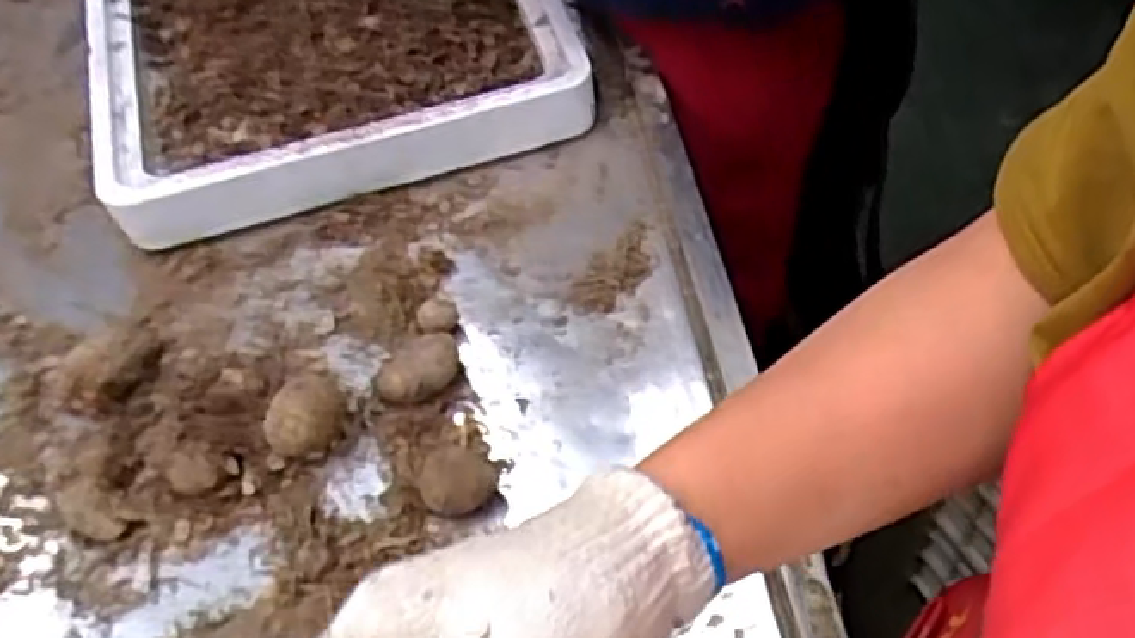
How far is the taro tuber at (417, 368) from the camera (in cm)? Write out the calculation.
Edge pixels: (377, 372), (460, 371)
Real size: about 4.6 cm
Apparent size = sqrt((460 - 377)^2 + (372 - 371)^2) = 83 px
Focal length: about 1060 px
Depth = focal length * real size / apparent size = 1060 * 4.6 / 83 = 58.7 cm
